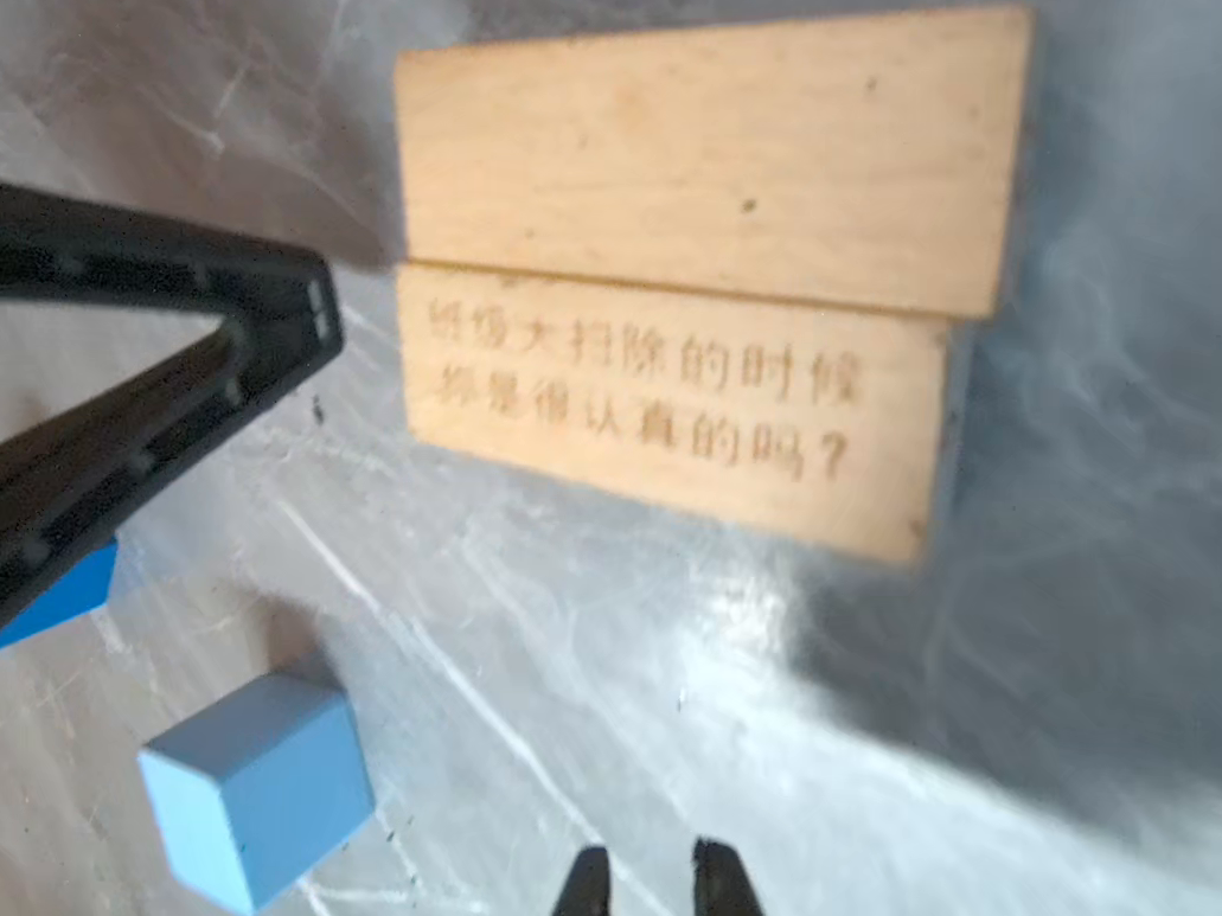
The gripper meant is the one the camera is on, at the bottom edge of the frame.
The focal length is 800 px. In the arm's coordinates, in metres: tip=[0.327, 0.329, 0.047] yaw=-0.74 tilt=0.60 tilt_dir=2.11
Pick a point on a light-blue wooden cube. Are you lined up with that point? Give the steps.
Light-blue wooden cube: pixel (263, 789)
Spot straight below the gripper: (754, 746)
Offset right in the picture ≈ -0.093 m
Offset up in the picture ≈ -0.033 m
Picture right, in the arm's axes = (cos(yaw), sin(yaw)) = (cos(-0.74), sin(-0.74)) = (0.738, -0.674)
Picture up, in the arm's axes = (-sin(yaw), cos(yaw)) = (0.674, 0.738)
Move = offset right × picture right + offset up × picture up = -0.093 × (0.738, -0.674) + (-0.033) × (0.674, 0.738) = (-0.091, 0.038) m
Target = tip + move = (0.327, 0.329) + (-0.091, 0.038) = (0.236, 0.367) m
Length of the move = √((-0.091)² + 0.038²) = 0.099 m
Lined up (within 0.02 m)? 0.099 ≥ 0.02, so no
